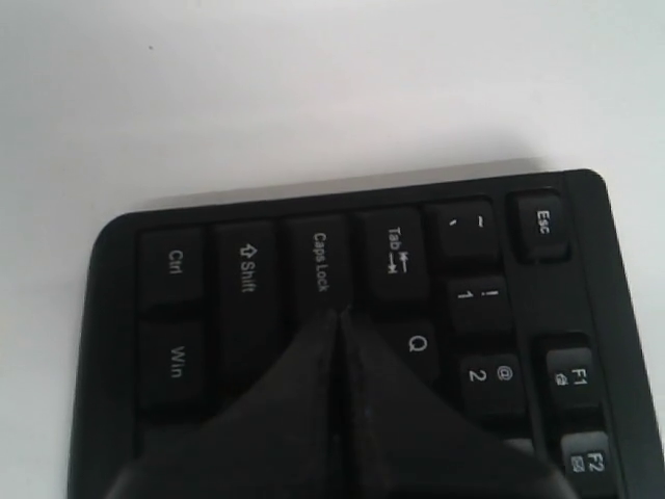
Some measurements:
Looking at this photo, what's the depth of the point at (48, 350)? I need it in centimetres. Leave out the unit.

14.6

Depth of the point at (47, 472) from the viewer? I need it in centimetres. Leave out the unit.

13.8

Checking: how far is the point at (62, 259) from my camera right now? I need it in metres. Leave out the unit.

0.152

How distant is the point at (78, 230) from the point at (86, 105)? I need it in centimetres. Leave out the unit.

4.1

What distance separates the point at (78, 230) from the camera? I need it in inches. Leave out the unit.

6.1

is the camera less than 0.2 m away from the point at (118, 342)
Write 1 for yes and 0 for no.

1

